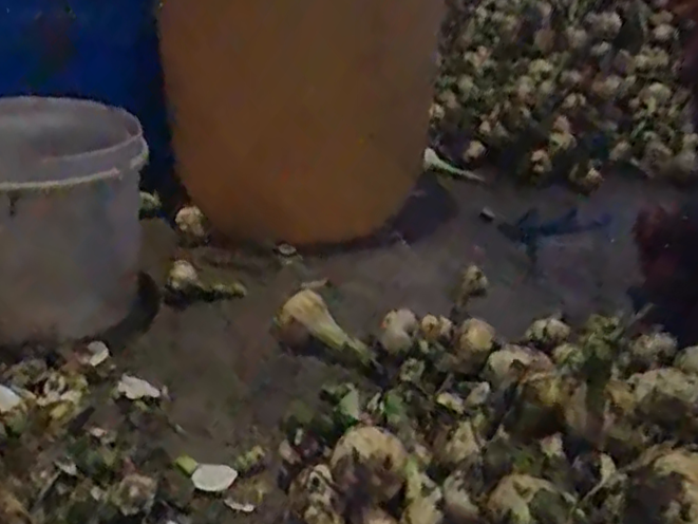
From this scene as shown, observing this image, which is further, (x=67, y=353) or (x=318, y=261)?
(x=318, y=261)

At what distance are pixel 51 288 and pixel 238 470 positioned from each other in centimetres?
33.0

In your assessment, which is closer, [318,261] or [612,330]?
[612,330]

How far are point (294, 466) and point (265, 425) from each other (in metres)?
0.100

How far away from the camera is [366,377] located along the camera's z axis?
77.2 cm

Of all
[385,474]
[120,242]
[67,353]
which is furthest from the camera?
[120,242]

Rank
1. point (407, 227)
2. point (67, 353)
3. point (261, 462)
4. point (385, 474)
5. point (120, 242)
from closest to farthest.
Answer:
point (385, 474)
point (261, 462)
point (67, 353)
point (120, 242)
point (407, 227)

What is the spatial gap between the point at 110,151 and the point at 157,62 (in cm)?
26.6

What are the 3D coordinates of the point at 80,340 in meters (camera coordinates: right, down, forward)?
(-0.320, 0.094, 0.801)

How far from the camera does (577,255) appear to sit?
75.1cm

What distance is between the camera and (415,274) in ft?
3.176

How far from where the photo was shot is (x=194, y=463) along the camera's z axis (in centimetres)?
65.2

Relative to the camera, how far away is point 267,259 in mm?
1061

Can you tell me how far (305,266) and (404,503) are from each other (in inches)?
20.83

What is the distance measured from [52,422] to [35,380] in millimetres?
79

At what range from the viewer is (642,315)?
0.726 meters

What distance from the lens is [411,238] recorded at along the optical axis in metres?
0.962

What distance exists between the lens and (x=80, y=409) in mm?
695

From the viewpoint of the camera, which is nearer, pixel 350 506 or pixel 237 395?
pixel 350 506

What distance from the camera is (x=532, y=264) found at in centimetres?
84.3

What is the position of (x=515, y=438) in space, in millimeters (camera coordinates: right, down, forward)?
(141, 149, 581)

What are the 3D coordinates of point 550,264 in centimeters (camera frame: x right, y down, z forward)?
(23.4, 0.3, 80.1)

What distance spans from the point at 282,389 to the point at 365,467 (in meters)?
0.259
